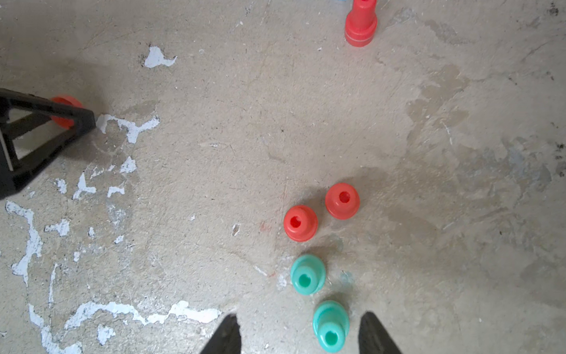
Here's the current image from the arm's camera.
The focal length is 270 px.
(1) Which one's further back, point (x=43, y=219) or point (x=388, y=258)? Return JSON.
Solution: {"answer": "point (x=43, y=219)"}
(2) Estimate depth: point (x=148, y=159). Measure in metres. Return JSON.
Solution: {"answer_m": 0.243}
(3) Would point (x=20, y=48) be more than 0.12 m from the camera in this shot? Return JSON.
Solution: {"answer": true}
